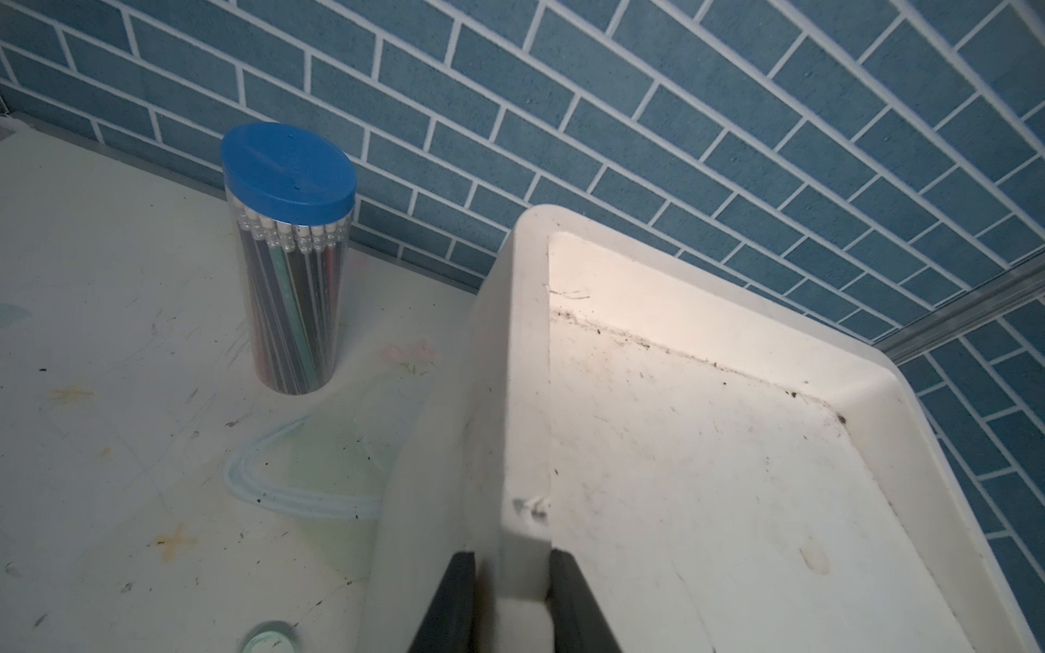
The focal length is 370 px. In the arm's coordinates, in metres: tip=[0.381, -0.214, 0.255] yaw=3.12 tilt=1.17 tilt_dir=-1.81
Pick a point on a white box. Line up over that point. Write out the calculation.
White box: at (526, 339)
Spot straight below the gripper: (511, 557)
Gap right in the picture ≈ -0.005 m (measured parallel to the ground, though from here the point appears right of the landing spot)
Gap up in the picture ≈ 0.052 m
Picture right, in the arm's axes = (cos(yaw), sin(yaw)) = (cos(3.12), sin(3.12)) = (-1.000, 0.022)
Picture up, in the arm's axes = (-sin(yaw), cos(yaw)) = (-0.022, -1.000)
Move = gap right × picture right + gap up × picture up = -0.005 × (-1.000, 0.022) + 0.052 × (-0.022, -1.000) = (0.004, -0.052) m
New position = tip + move = (0.381, -0.214) + (0.004, -0.052) = (0.385, -0.266) m
Distance to move = √(0.004² + (-0.052)²) = 0.052 m
Lined up before the move (within 0.02 m)? 0.052 ≥ 0.02, so no
